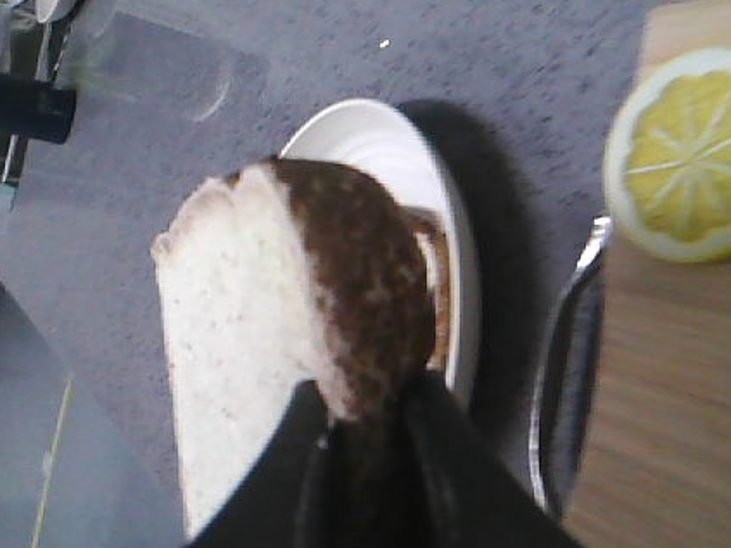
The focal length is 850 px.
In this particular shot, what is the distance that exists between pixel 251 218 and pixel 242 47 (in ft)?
1.574

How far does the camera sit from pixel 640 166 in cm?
24.3

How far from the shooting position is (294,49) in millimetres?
505

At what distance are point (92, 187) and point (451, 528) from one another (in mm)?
833

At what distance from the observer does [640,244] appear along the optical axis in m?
0.240

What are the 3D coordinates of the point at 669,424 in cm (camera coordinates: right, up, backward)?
(7.9, -3.9, -22.7)

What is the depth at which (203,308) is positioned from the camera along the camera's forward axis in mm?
155

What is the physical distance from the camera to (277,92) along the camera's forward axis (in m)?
0.516

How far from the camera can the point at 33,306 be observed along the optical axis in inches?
38.64

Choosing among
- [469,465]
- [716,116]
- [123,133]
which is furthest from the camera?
[123,133]

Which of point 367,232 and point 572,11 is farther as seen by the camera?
point 572,11

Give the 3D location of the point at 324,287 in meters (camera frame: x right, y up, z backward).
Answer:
(-0.005, -0.002, -0.105)

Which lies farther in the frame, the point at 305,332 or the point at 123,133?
the point at 123,133

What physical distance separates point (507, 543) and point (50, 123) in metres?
1.003

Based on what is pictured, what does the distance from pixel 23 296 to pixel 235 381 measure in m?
0.990

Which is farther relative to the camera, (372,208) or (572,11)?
(572,11)

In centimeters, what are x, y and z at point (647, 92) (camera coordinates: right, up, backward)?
(8.2, 5.3, -24.5)

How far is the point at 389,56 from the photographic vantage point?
41.2cm

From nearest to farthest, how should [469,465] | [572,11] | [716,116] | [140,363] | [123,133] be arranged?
[469,465] < [716,116] < [572,11] < [140,363] < [123,133]

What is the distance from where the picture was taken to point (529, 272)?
305mm

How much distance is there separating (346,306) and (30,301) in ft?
3.226

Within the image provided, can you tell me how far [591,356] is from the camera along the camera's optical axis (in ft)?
0.884

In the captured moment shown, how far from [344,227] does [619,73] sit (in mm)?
205
